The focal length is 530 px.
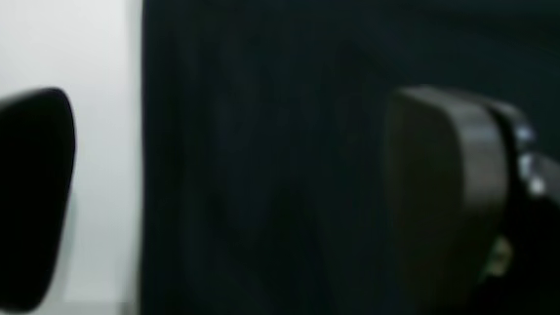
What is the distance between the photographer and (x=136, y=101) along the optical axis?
20.4cm

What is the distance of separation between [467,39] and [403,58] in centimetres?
2.4

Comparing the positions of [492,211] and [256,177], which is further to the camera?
[256,177]

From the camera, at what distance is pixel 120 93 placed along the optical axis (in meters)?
0.20

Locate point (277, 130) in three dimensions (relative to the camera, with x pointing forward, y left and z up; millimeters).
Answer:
(198, 1, 10)

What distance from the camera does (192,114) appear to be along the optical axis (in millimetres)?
200

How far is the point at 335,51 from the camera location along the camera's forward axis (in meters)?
0.20

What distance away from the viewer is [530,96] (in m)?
0.19

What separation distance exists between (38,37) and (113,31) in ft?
0.11

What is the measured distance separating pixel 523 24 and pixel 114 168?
16.0cm

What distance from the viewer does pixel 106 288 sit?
199mm

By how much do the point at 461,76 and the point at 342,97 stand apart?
0.140 ft

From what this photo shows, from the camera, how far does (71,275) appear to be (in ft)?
0.66

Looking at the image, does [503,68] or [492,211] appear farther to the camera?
[503,68]

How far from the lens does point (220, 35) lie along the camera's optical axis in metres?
0.20

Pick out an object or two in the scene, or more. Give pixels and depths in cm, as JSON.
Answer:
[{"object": "black cloth", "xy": [481, 15], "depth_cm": 19.7}]

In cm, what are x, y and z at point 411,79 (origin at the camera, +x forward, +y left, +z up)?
(19.6, -4.7, 2.9)
